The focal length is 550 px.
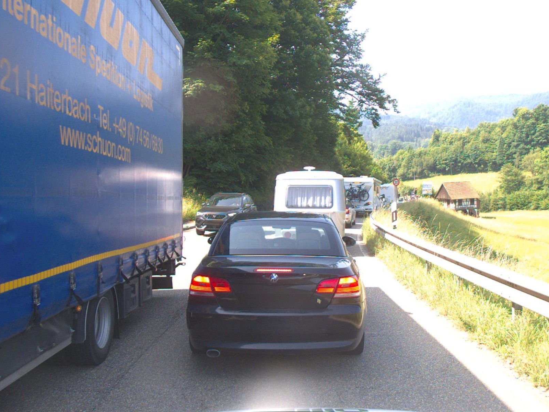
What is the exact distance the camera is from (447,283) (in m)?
7.83

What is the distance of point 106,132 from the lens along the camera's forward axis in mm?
5066

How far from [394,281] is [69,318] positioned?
23.0 ft

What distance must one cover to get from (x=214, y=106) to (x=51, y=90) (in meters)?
32.3

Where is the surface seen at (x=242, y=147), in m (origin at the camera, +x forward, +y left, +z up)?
(37.64, 2.17, 3.78)

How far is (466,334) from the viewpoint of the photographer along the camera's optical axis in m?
6.33

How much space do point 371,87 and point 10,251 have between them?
65660mm

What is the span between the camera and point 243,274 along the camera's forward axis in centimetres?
474

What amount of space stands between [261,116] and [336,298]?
40.5m

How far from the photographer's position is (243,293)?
484 cm

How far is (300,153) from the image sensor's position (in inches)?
1870

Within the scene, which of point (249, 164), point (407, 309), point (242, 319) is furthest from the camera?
point (249, 164)

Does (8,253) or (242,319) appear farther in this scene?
(242,319)

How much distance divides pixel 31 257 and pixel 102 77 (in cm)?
197

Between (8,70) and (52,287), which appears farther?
(52,287)

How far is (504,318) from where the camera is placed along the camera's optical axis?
19.8 feet

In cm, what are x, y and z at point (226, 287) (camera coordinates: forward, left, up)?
(473, 40, -66)

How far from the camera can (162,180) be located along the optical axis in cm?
748

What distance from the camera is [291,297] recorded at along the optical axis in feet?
15.4

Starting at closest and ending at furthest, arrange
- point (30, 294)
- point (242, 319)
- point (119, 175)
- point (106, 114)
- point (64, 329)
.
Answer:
point (30, 294) < point (64, 329) < point (242, 319) < point (106, 114) < point (119, 175)

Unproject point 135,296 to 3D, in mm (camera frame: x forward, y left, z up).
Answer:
(6462, 1600, -991)

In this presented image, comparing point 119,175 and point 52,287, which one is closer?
point 52,287

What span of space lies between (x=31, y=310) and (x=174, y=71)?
5.30 metres
